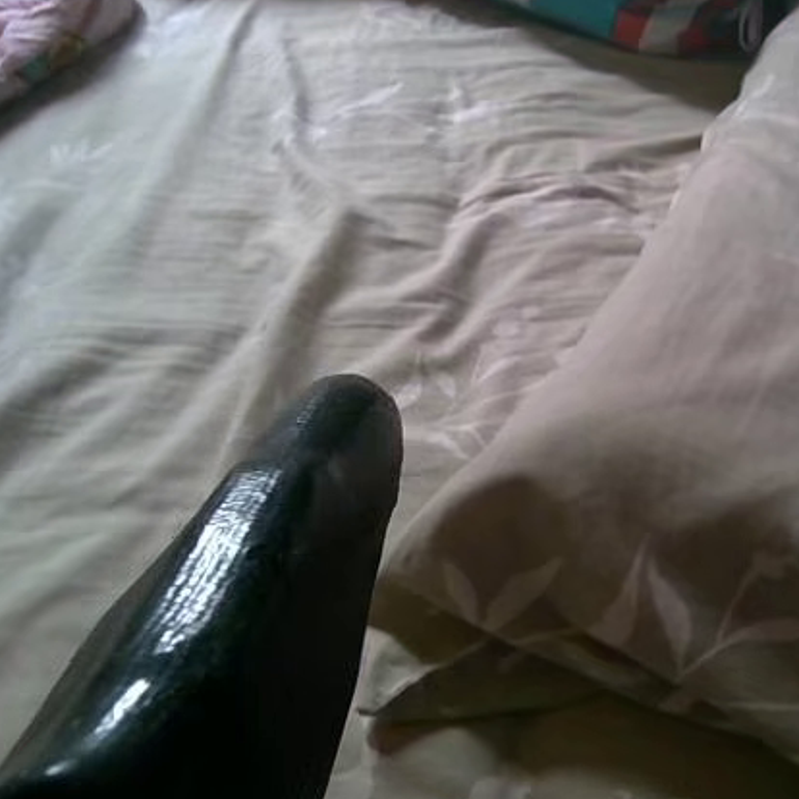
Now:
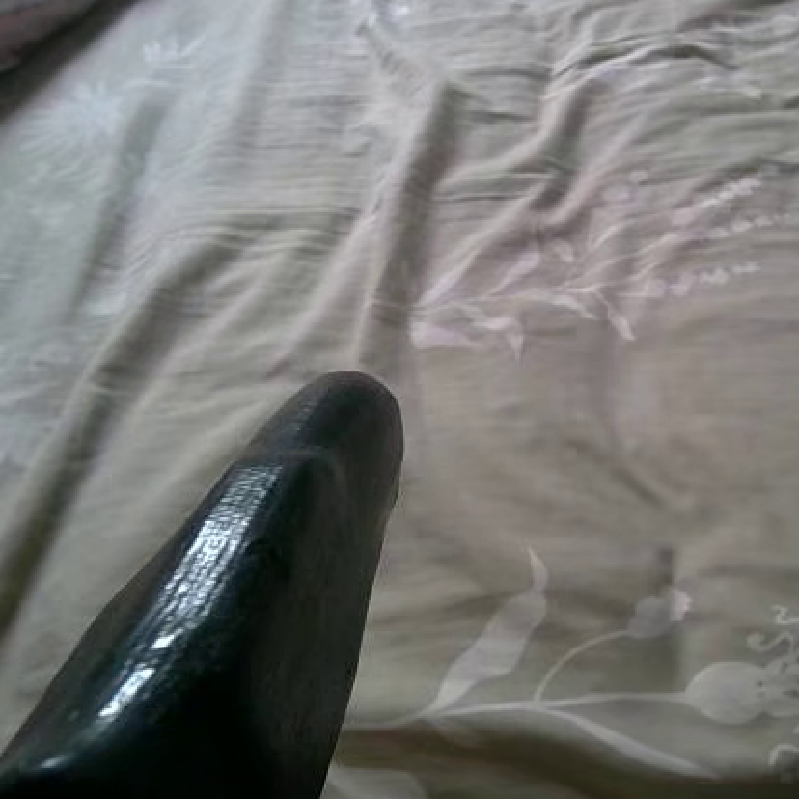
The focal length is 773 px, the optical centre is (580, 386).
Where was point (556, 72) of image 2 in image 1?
[463, 203]
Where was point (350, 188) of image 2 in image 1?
[240, 305]
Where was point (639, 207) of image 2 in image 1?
[527, 344]
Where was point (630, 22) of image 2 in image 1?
[540, 160]
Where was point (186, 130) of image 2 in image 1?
[77, 235]
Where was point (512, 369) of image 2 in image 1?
hidden
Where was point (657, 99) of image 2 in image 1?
[557, 236]
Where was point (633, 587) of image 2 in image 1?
[470, 763]
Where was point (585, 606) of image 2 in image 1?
[415, 785]
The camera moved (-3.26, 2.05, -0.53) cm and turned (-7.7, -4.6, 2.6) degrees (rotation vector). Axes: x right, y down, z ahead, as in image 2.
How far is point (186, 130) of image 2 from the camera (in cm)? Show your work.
In image 1: (77, 235)
Lens distortion: too large to triangulate
Depth by eye ≈ 54.5 cm
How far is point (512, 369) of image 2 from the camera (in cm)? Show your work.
In image 1: hidden, so can't triangulate
Depth by eye ≈ 37.8 cm
